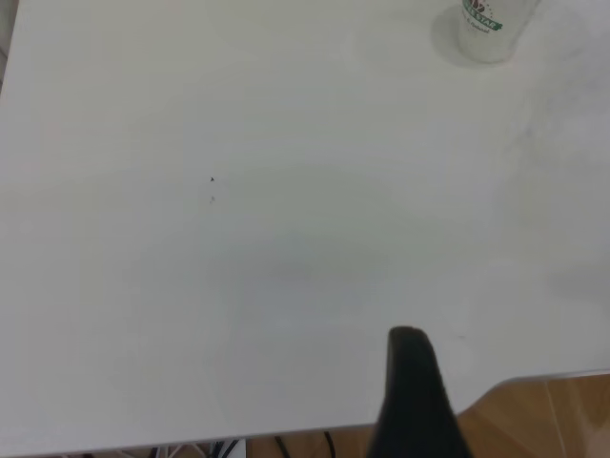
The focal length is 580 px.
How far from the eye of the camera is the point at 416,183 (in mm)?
543

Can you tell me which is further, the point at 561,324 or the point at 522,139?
the point at 522,139

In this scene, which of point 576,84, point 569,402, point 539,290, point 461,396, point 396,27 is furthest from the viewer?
point 569,402

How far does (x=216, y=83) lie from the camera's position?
1.975 feet

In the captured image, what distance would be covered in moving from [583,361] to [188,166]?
1.262 ft

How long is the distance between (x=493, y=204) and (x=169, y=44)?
0.374 meters

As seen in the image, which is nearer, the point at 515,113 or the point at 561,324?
the point at 561,324

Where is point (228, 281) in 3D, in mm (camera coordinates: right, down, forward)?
(-73, 39, 510)

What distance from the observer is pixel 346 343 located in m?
0.482

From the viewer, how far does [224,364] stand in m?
0.479

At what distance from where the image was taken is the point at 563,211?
1.723ft

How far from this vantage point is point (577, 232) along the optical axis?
51.6 cm

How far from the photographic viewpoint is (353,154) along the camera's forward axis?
56.0cm

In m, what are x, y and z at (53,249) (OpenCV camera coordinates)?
(-0.231, 0.012, 0.529)

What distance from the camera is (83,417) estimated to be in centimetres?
46.6

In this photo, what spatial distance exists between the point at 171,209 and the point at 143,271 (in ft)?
0.210

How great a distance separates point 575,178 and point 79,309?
1.495ft

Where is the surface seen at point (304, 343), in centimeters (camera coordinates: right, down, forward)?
(-0.6, 9.0, 48.3)

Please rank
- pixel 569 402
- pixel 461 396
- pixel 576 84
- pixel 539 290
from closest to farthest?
pixel 461 396 < pixel 539 290 < pixel 576 84 < pixel 569 402

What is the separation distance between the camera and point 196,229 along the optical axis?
1.745ft

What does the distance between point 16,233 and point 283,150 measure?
0.256 meters

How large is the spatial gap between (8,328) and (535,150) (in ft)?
1.628

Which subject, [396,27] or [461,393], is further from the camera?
[396,27]
